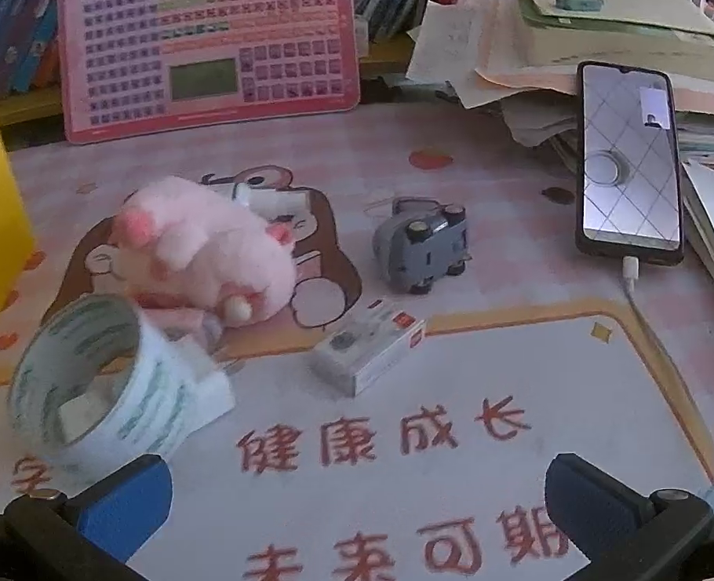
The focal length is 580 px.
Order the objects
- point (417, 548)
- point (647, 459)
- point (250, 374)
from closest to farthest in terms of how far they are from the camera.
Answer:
point (417, 548) → point (647, 459) → point (250, 374)

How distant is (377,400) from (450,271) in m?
0.107

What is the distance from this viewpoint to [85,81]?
541 millimetres

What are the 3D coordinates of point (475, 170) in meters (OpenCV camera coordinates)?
(0.096, -0.097, 0.466)

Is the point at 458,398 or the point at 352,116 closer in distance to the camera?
the point at 458,398

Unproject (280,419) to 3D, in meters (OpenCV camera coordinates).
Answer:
(-0.037, 0.061, 0.277)

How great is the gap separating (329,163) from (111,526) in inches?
16.38

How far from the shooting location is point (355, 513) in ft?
0.770

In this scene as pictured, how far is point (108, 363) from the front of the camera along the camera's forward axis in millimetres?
286

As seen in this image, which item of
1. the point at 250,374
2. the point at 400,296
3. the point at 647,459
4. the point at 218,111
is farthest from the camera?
the point at 218,111

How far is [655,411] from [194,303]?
24.6 cm

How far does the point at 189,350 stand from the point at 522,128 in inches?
12.44

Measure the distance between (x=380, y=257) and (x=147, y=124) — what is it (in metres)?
0.349

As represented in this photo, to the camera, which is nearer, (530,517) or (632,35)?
(530,517)

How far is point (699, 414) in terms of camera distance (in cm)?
26.3

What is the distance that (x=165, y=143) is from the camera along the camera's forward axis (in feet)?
1.777

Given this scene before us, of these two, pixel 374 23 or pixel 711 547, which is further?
pixel 374 23

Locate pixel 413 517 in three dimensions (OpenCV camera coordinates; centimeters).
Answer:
(2.4, 9.4, 23.2)

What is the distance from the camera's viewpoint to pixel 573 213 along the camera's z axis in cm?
41.3

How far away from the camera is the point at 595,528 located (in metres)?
0.102

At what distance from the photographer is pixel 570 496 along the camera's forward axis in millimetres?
114

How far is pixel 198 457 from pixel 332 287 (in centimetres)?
13.6

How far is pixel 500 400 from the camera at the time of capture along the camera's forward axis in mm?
280
